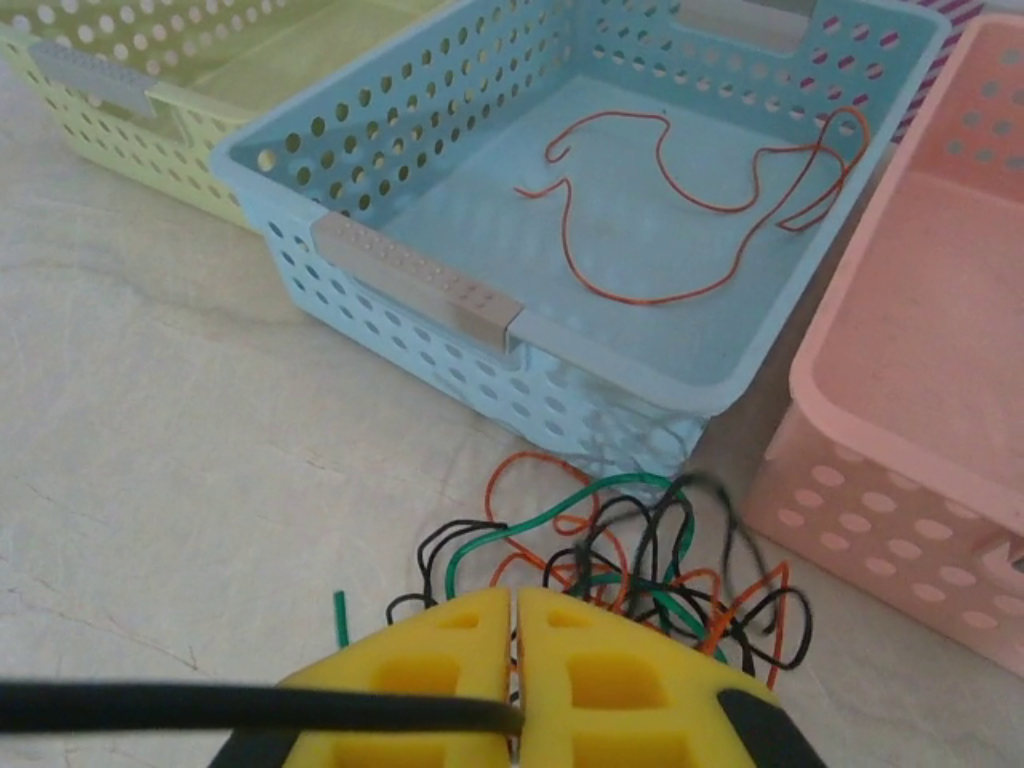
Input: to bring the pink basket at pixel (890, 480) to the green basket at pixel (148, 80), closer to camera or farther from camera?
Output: Farther.
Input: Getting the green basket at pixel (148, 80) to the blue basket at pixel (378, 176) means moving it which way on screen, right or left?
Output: Right.
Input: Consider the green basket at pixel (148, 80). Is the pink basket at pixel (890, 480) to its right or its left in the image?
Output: Right.
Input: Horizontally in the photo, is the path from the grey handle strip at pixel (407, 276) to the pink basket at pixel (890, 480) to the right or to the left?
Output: Right.
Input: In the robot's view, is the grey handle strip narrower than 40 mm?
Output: Yes.
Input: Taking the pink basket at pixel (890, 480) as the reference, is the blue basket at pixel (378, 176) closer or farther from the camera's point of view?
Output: Farther.
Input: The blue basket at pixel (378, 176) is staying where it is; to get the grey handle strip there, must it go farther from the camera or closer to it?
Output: Farther.
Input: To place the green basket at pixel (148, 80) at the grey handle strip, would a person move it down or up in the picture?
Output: Down.
